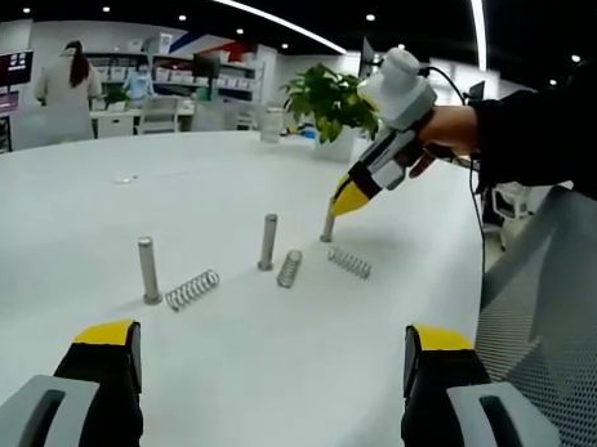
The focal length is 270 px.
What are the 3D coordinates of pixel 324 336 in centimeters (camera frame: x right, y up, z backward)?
(2.1, -9.0, -20.3)

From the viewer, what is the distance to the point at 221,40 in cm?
520.8

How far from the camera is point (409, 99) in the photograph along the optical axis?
24.5 centimetres

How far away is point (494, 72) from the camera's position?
3.585 m

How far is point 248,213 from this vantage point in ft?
1.317

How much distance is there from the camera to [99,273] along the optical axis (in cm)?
20.8

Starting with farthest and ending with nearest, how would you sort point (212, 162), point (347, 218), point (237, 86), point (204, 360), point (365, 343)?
point (237, 86), point (212, 162), point (347, 218), point (365, 343), point (204, 360)

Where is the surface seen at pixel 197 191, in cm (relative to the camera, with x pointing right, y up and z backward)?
(-17.6, 5.5, -45.3)

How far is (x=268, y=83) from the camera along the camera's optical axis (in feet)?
19.902

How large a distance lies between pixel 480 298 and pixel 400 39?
219.00 inches

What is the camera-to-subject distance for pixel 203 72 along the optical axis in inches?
140.57

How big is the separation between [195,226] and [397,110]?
27.9cm

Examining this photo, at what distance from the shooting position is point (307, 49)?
562.1 centimetres

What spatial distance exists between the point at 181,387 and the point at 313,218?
1.056 feet

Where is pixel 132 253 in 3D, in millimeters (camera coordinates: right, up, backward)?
(-177, -35, -253)

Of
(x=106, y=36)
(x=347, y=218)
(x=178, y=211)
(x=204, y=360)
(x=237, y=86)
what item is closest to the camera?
(x=204, y=360)

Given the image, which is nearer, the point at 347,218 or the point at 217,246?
the point at 217,246

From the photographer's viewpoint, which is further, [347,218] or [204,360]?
[347,218]

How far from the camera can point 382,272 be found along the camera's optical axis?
304 mm

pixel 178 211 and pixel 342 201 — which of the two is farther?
pixel 178 211

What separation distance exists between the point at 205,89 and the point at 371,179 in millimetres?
4269

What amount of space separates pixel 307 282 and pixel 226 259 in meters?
0.089

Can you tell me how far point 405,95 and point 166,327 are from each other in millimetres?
305
